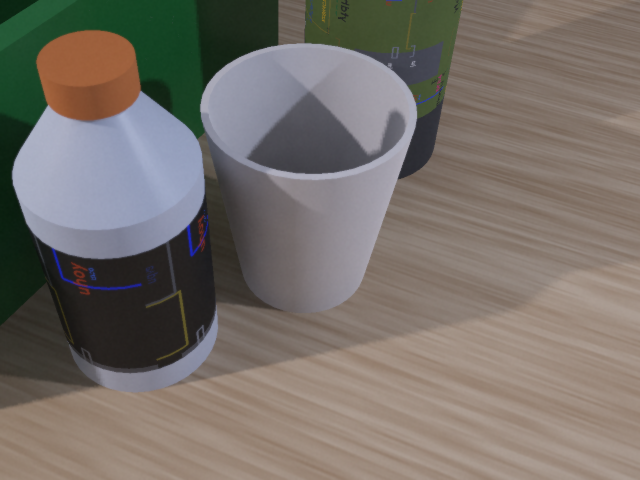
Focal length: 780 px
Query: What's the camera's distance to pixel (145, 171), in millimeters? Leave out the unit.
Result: 257
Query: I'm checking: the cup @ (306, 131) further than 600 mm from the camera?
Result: no
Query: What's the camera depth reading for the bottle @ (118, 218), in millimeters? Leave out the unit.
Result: 255
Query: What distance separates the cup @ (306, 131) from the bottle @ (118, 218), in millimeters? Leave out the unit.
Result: 130
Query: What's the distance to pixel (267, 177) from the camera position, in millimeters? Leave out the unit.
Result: 284
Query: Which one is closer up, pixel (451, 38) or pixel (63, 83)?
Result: pixel (63, 83)
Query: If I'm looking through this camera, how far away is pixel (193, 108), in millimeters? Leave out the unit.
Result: 422
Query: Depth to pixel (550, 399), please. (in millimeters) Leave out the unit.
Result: 335
